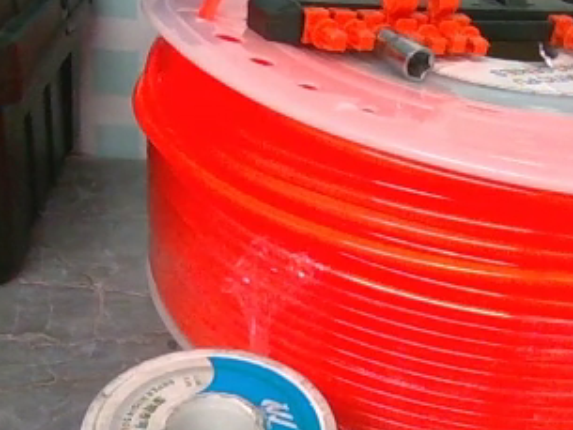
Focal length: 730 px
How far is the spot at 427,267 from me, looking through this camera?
8.4 in
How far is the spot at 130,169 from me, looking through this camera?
17.5 in
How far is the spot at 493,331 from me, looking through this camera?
8.6 in
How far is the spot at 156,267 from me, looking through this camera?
12.6 in
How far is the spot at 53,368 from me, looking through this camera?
11.3 in
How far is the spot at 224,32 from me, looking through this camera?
10.2 in
